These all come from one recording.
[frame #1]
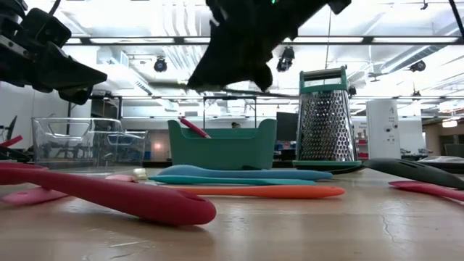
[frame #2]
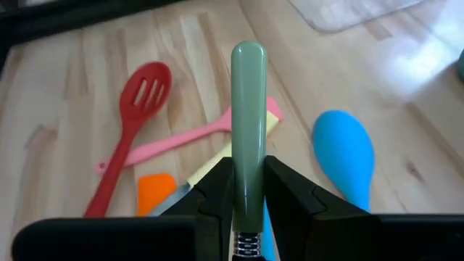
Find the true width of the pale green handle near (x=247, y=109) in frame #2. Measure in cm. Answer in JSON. {"answer_cm": 1.4}
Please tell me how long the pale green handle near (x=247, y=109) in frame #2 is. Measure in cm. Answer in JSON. {"answer_cm": 8.0}
